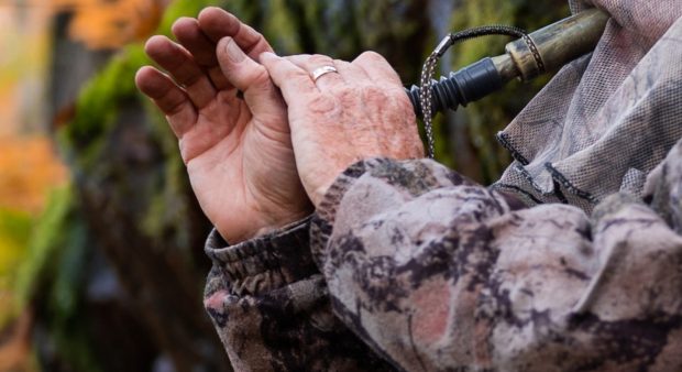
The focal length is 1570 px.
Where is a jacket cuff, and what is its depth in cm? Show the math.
Pixel: (263, 260)
Endpoints: (213, 267), (309, 252)
Size in pixels = √((309 - 213)² + (267 - 252)²) = 97 px
True size ≈ 7.5 cm
Distance = focal length × true size / size in pixels = 1570 × 7.5 / 97 = 121.4 cm
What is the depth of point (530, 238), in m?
1.071
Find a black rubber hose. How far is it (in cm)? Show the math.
Pixel: (460, 87)
Endpoints: (413, 105), (498, 73)
Size in pixels = √((498 - 413)² + (105 - 73)²) = 91 px
True size ≈ 7.4 cm
Distance = focal length × true size / size in pixels = 1570 × 7.4 / 91 = 127.7 cm
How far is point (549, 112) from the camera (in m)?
1.341
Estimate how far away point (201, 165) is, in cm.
132.4
